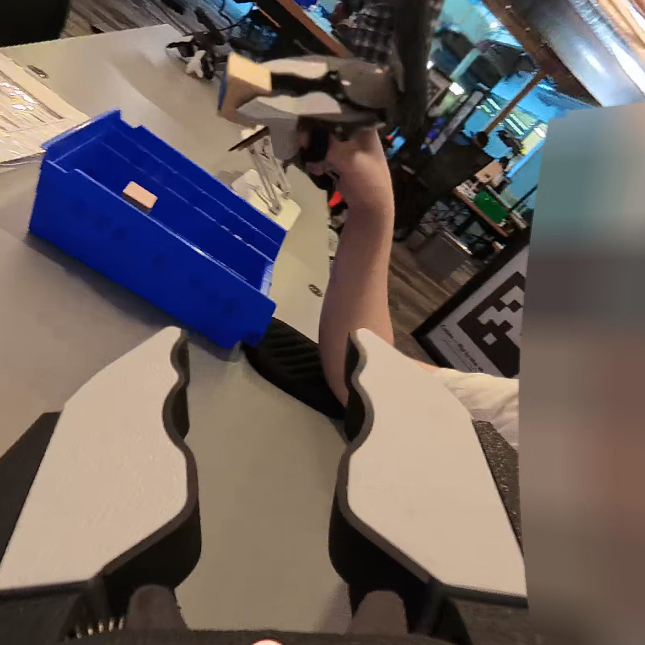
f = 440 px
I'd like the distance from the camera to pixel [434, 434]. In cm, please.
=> Somewhere near 9.1 centimetres.
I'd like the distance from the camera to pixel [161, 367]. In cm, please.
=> Somewhere near 10.2 centimetres.
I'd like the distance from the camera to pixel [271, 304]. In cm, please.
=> Somewhere near 50.6 centimetres.
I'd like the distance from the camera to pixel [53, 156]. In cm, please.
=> Somewhere near 44.0 centimetres.
